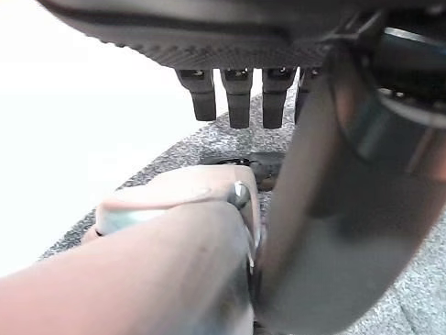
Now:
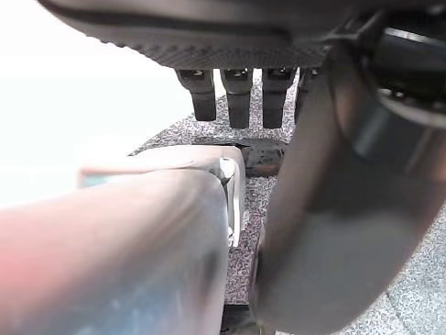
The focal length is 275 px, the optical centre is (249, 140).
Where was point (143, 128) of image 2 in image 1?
[151, 145]
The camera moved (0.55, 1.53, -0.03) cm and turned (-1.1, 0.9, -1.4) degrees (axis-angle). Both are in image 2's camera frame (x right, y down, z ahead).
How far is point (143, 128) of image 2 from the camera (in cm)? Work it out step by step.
Same point in image 1: (151, 145)
Lens distortion: small
Corrected for the turn = (151, 145) rotated by (1.1, -0.9, 1.4) degrees = (146, 137)
Disparity in y = 137 - 128 = 9 px, too small to triangulate
Depth ~ 46.2 cm
